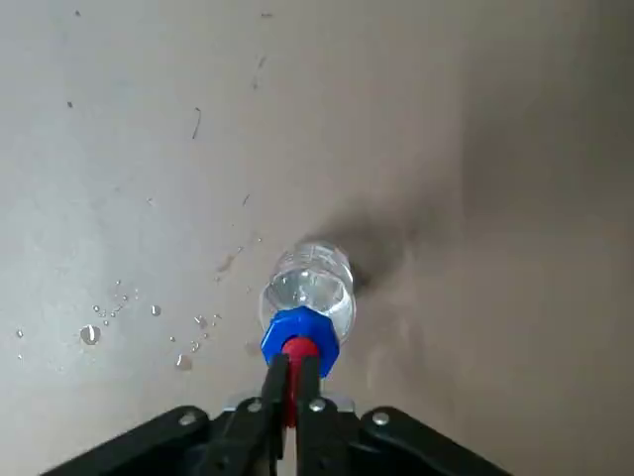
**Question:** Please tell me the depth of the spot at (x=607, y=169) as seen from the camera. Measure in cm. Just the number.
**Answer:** 25.6

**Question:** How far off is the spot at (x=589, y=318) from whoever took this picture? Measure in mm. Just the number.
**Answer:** 282

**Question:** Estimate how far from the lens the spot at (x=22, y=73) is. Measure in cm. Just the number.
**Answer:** 25.0

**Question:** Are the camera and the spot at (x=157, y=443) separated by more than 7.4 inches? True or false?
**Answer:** False.

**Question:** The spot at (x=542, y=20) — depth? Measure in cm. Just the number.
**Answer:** 23.6

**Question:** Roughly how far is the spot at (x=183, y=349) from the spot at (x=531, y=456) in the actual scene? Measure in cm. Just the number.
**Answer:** 29.4

